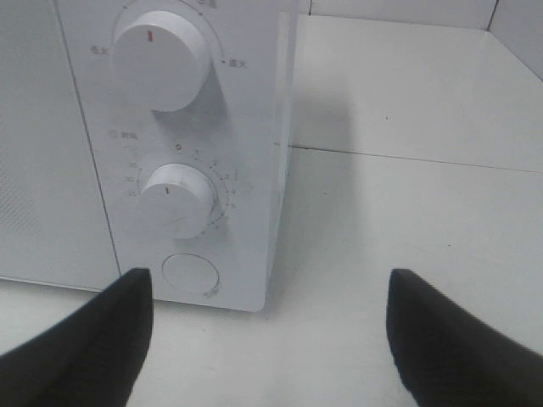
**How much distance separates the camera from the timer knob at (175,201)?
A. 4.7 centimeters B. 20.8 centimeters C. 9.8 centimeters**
B

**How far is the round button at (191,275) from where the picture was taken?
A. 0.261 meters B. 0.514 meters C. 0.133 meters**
A

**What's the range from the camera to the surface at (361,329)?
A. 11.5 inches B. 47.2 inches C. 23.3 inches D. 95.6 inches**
A

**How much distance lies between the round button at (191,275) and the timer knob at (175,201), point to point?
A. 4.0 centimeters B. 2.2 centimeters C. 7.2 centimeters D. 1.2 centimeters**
C

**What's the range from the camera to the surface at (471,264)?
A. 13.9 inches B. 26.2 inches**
A

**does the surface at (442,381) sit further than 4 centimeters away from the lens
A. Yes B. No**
A

